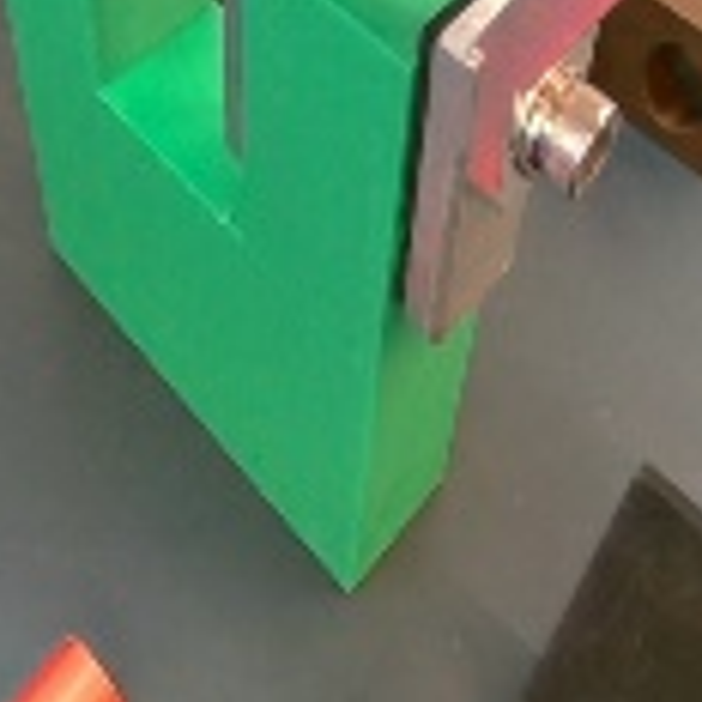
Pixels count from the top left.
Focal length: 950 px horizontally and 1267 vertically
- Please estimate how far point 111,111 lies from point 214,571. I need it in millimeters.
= 72
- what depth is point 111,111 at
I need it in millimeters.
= 185
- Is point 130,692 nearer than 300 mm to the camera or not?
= yes
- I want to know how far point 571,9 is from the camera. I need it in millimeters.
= 114
